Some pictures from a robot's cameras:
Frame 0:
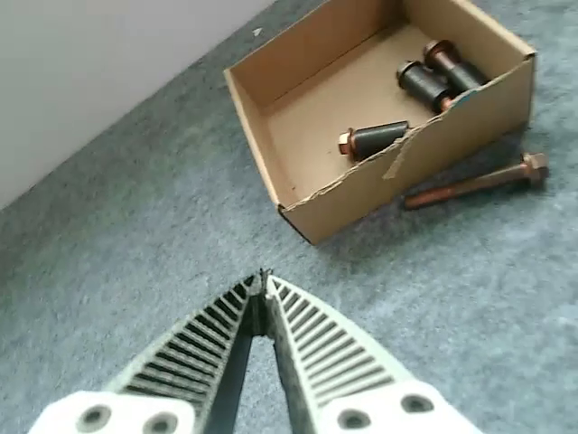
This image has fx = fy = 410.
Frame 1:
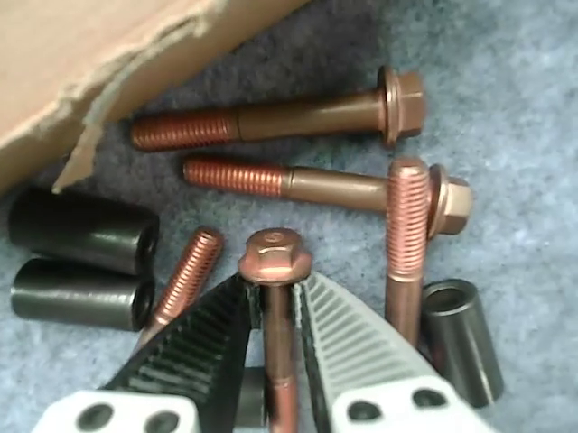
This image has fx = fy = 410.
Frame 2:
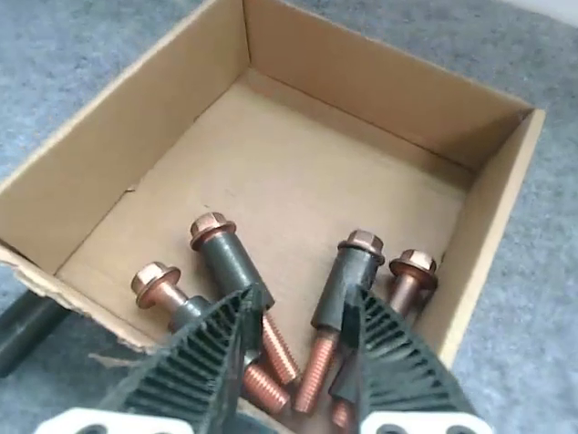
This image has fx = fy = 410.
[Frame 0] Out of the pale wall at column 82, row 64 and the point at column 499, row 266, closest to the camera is the point at column 499, row 266.
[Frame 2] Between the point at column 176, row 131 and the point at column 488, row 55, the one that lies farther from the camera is the point at column 488, row 55.
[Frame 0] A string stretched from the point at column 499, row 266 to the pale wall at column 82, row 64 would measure 42.3 centimetres.
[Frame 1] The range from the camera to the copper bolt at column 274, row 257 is 10.9 centimetres.
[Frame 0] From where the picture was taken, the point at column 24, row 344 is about 36.4 centimetres away.
